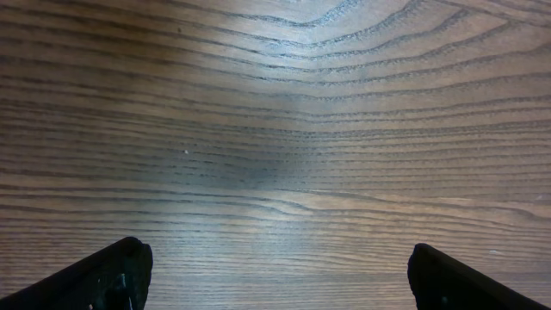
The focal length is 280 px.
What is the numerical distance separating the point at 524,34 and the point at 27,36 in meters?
0.263

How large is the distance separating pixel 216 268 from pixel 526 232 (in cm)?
26.1

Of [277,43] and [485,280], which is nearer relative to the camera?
[485,280]

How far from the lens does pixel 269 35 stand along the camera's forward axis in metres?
0.142

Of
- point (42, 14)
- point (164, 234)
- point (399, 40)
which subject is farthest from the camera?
point (164, 234)

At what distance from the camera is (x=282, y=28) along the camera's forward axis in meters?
0.141

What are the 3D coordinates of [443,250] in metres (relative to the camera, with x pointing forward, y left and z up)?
(0.229, -0.138, -0.078)

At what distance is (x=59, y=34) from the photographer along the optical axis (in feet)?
0.414

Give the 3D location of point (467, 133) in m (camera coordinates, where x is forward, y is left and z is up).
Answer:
(0.186, -0.128, 0.015)

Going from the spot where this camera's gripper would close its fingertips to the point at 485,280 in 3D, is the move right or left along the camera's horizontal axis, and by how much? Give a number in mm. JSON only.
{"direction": "right", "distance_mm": 52}

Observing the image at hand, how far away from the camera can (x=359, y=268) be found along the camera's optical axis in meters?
0.220

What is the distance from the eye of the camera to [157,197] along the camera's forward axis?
0.544 ft

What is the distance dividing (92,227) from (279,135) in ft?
0.408

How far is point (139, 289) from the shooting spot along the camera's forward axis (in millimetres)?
93

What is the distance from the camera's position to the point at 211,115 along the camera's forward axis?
153 mm

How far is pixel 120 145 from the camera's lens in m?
0.150

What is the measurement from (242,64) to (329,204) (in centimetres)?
10.6

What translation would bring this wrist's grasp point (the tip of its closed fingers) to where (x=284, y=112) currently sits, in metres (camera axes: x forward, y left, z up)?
(0.064, -0.005, 0.058)

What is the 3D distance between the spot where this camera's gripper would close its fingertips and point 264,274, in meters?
0.122

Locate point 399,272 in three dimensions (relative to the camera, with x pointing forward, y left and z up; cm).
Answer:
(23.0, -10.1, -9.7)

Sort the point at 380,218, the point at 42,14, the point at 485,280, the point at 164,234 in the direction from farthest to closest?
the point at 380,218
the point at 164,234
the point at 42,14
the point at 485,280

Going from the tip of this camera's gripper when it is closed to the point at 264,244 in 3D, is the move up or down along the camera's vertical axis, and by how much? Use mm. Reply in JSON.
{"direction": "down", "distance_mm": 27}

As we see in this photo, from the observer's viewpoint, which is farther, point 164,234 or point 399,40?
point 164,234

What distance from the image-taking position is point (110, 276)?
0.078m

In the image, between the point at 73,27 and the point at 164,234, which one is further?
the point at 164,234

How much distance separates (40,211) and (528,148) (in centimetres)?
32.1
